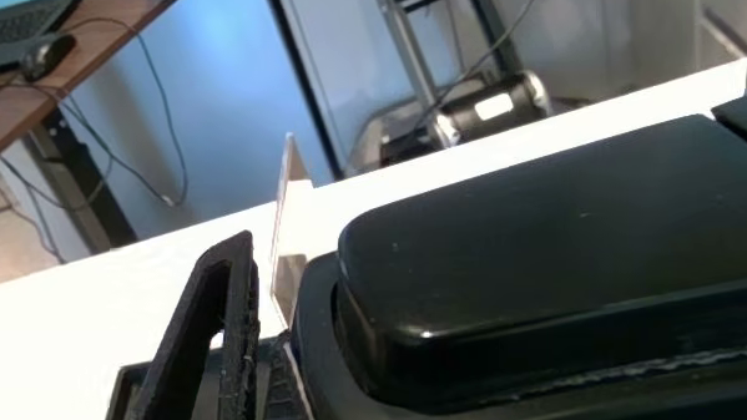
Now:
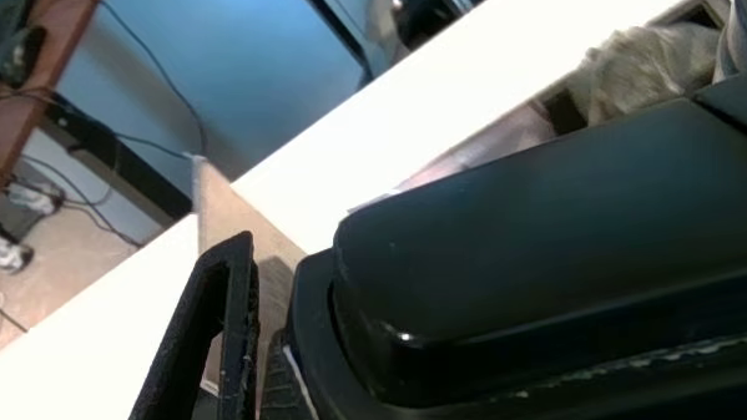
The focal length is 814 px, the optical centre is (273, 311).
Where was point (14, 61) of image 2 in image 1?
[36, 57]
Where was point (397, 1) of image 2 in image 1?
[386, 139]
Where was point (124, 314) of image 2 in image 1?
[101, 294]
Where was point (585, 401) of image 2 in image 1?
on the gripper
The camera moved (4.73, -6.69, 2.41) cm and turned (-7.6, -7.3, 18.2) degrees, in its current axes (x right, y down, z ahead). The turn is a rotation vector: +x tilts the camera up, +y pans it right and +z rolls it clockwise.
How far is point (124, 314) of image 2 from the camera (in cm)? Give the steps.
Match in image 1: (101, 294)
Lens distortion: small
Without the rotation = (101, 294) rotated by (7.6, 7.3, -18.2) degrees = (191, 226)
Disparity in y = 226 - 314 = -88 px
Pixels from centre = 226 - 311 = -85 px
Depth = (focal length * move down - pixels from centre * move ahead) / disparity = (814 * (-6.69) - (-85) * 2.41) / (-88) = (-5445.66 - (-204.85)) / (-88) = -5240.81 / (-88) = 59.6 cm
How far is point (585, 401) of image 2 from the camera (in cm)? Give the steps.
Match in image 1: it moves with the camera, so can't triangulate
Depth by eye ~ 6.3 cm
